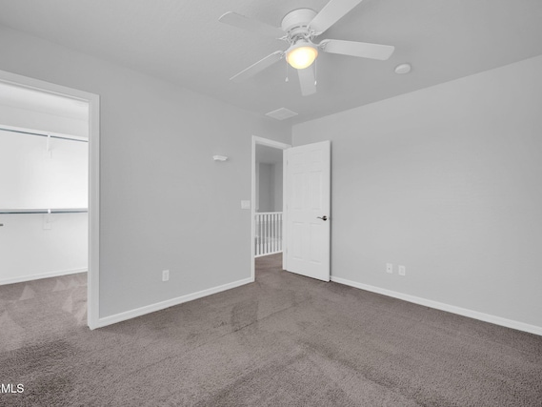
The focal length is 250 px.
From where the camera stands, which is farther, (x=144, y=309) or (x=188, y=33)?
(x=144, y=309)

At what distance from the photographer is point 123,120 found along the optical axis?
2576mm

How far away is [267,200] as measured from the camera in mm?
9307

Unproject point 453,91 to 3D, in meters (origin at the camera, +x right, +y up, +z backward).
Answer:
(2.04, 1.26, -2.95)

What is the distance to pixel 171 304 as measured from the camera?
2944mm

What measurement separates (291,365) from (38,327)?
2443mm

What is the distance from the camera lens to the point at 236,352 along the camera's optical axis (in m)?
2.06

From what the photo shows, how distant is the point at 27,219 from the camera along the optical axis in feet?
12.2

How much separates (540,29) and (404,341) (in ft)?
9.13

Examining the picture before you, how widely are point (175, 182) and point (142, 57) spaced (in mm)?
1308

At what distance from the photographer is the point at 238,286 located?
3.67m

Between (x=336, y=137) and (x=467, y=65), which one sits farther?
(x=336, y=137)

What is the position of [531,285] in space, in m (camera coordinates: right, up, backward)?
(2.50, -0.79, -2.56)

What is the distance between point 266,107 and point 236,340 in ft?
9.77

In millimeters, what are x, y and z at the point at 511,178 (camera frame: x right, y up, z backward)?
(2394, 250, -2658)

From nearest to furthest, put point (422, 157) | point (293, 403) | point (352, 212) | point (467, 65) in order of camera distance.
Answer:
point (293, 403) < point (467, 65) < point (422, 157) < point (352, 212)

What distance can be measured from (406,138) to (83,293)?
4.69 metres

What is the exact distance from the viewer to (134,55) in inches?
92.9

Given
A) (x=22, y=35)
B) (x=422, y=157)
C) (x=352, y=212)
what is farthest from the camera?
(x=352, y=212)

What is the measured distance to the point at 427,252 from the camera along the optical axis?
3155 millimetres

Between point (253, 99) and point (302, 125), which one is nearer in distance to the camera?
point (253, 99)

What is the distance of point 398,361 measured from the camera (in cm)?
202

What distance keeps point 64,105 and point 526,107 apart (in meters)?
5.58
